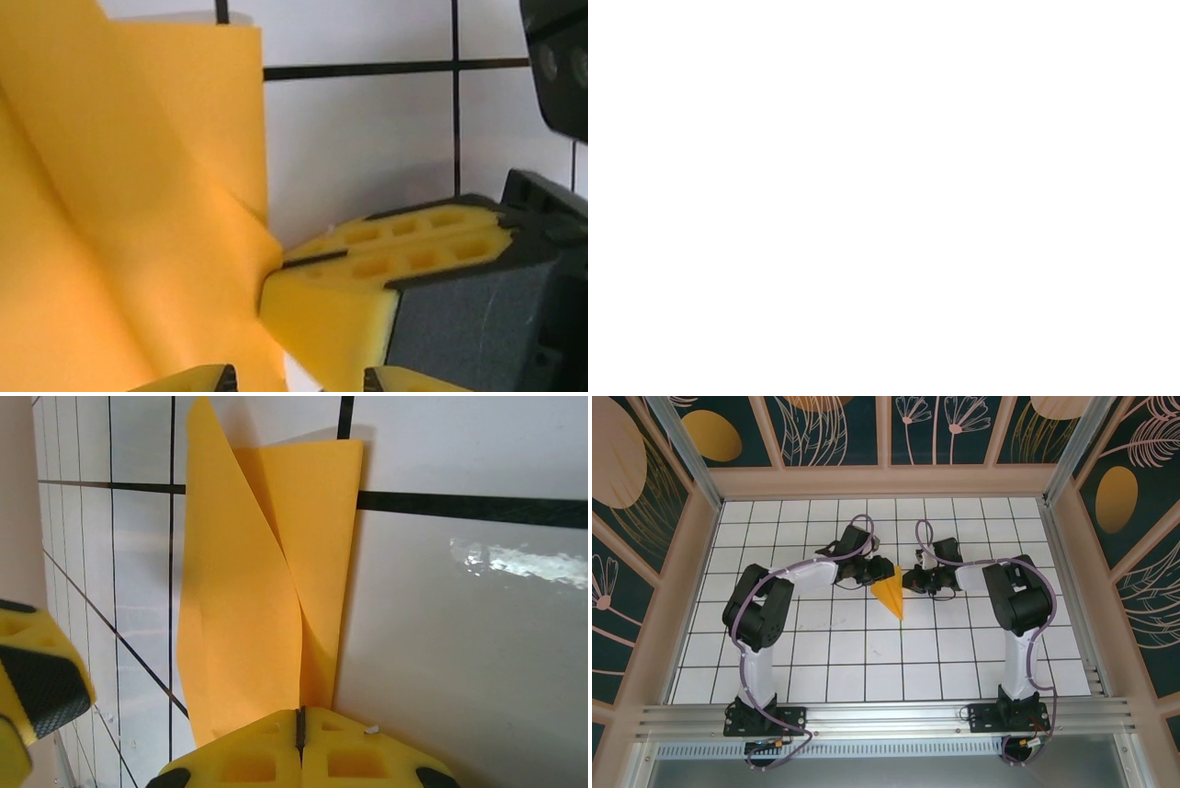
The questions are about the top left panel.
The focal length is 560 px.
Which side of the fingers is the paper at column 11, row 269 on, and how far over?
59 mm to the left
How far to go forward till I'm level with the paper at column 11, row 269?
25 mm
